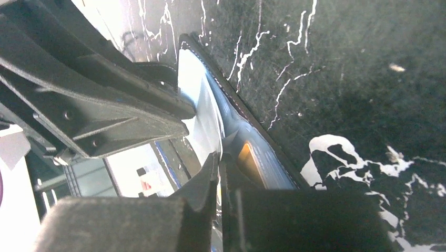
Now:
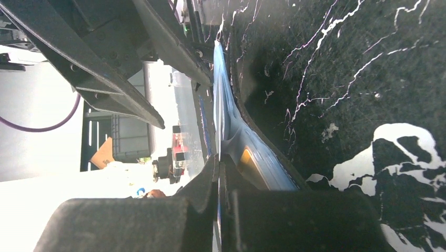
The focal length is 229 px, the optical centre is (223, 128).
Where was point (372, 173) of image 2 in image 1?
[320, 180]
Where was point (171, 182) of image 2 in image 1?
hidden
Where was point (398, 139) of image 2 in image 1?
[328, 149]
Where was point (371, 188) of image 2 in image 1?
hidden
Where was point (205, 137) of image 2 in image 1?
[170, 173]
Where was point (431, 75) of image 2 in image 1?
[330, 93]
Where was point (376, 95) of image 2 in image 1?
[299, 114]
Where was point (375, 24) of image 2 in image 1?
[276, 56]
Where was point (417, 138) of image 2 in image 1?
[341, 145]
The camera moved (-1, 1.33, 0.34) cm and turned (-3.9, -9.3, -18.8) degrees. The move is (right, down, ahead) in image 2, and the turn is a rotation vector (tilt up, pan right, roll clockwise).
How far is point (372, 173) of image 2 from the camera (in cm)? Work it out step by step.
Match in image 1: (320, 180)
Lens distortion: small
Corrected for the turn = (320, 180) rotated by (3.9, 9.3, 18.8) degrees = (343, 204)
Disparity in y = 204 − 173 = 31 px
Pixels from centre = 204 − 128 = 76 px
Depth = (focal length × move down − pixels from centre × move ahead) ÷ disparity = (229 × 1.33 − 76 × 0.34) ÷ 31 = (304.57 − 25.84) ÷ 31 = 278.73 ÷ 31 = 9.0 cm
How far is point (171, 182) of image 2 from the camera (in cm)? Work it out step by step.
Match in image 1: hidden, so can't triangulate
Estimated depth ≈ 106.3 cm
